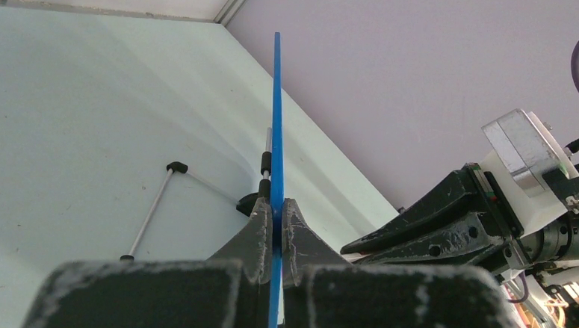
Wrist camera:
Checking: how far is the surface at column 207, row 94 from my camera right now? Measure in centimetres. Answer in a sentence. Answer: The surface at column 207, row 94 appears at a camera distance of 54.2 centimetres.
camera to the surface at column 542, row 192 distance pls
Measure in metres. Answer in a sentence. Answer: The surface at column 542, row 192 is at a depth of 0.188 metres.
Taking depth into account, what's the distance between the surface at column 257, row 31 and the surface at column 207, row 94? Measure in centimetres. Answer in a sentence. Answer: The actual distance between the surface at column 257, row 31 and the surface at column 207, row 94 is close to 38.4 centimetres.
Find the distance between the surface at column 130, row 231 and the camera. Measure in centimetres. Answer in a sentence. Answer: Seen from the camera, the surface at column 130, row 231 lies at a depth of 28.6 centimetres.
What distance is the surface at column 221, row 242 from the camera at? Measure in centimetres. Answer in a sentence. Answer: Along the camera's viewing axis, the surface at column 221, row 242 is 35.6 centimetres out.
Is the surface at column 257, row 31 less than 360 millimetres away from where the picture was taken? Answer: No.
